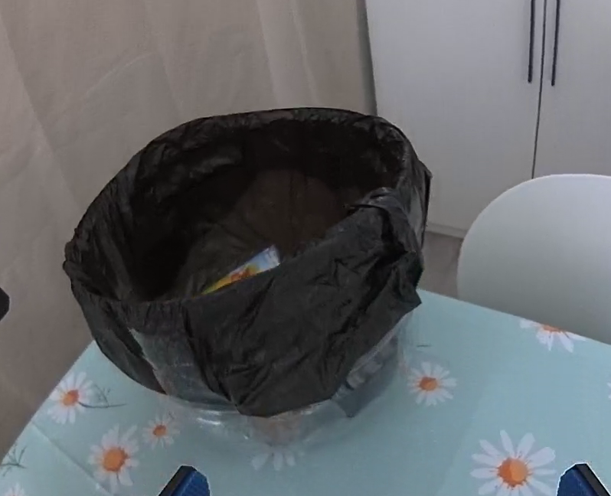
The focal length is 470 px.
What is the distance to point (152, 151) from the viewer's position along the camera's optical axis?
0.383 metres

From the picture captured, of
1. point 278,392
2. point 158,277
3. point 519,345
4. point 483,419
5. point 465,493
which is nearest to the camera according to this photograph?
point 278,392

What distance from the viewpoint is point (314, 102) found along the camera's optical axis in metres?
1.145

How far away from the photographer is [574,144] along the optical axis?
1.152 meters

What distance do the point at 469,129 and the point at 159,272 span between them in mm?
1161

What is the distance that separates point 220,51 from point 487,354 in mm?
749

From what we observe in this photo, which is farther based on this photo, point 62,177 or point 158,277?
point 62,177

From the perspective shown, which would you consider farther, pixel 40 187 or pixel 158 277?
pixel 40 187

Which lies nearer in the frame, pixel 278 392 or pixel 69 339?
pixel 278 392

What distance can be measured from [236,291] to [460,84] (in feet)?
4.056

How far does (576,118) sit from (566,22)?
0.907 feet

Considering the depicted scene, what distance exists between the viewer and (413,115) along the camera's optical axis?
139.7cm

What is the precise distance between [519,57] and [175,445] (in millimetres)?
1204

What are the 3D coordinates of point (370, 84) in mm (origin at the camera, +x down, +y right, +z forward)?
(-522, 186, 1423)

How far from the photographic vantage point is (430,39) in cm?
120.9

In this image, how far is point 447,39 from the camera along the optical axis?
1.185 metres

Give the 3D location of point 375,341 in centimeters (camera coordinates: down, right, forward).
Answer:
(5.3, 3.9, 26.1)

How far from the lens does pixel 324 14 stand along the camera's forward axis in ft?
3.632

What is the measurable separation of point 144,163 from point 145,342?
19.4 cm

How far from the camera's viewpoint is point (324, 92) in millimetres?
1199

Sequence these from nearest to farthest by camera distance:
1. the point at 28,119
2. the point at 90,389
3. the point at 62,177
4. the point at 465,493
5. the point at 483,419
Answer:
the point at 465,493 < the point at 483,419 < the point at 90,389 < the point at 28,119 < the point at 62,177

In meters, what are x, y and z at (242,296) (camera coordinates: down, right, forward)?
(0.022, -0.029, 0.215)

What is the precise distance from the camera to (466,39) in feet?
3.791
